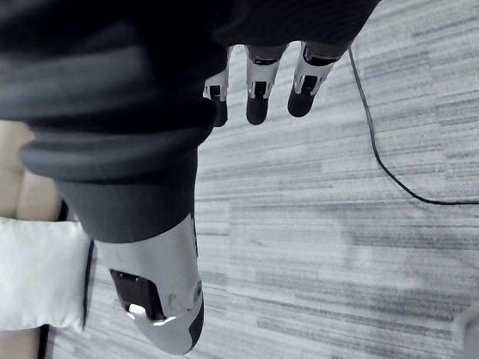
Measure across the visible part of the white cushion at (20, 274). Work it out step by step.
True size: about 37.3 cm
Opposite edges: (15, 330), (25, 221)
Size in pixels = sqrt((25 - 15)^2 + (330 - 221)^2) = 109 px
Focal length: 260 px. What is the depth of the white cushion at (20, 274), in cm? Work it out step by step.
Depth = focal length * true size / size in pixels = 260 * 37.3 / 109 = 89.0 cm
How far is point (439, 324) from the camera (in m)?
0.461
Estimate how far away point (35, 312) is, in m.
0.916
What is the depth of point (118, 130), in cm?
5.3
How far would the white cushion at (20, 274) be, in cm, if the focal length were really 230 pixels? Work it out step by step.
Depth = focal length * true size / size in pixels = 230 * 37.3 / 109 = 78.7 cm
